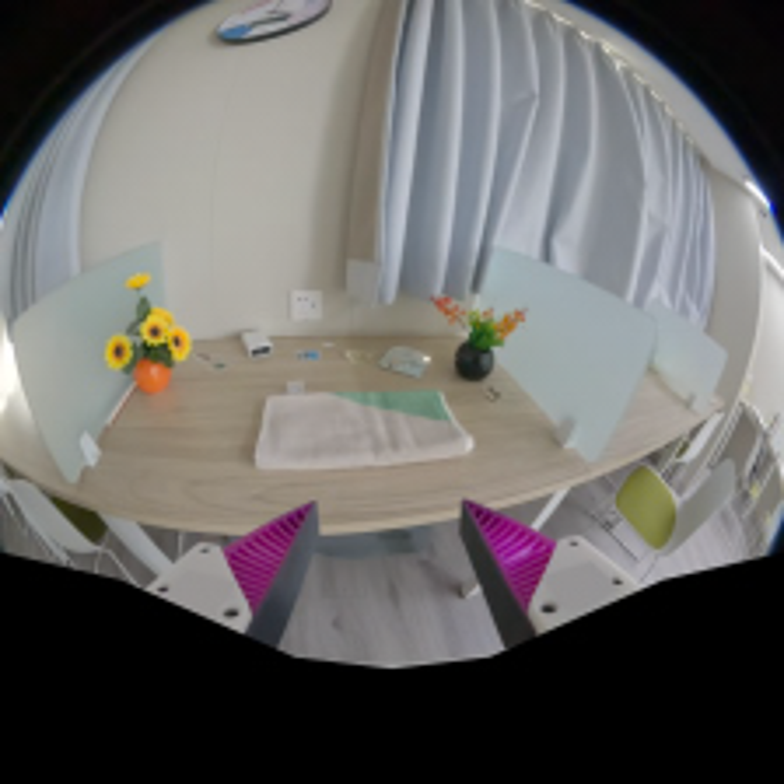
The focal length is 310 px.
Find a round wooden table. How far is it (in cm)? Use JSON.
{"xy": [211, 449], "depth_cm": 45.5}
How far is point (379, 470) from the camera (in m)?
0.482
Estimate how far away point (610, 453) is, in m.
0.575
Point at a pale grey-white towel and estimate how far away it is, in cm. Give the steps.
Position in the image: (362, 428)
Opposite edges: (260, 430), (463, 430)
Span in the image = 463 - 260 = 203 px
Real span ≈ 36.7 cm
Distance = focal length × real span / span in the image = 310 × 36.7 / 203 = 56.0 cm
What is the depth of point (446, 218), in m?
0.659
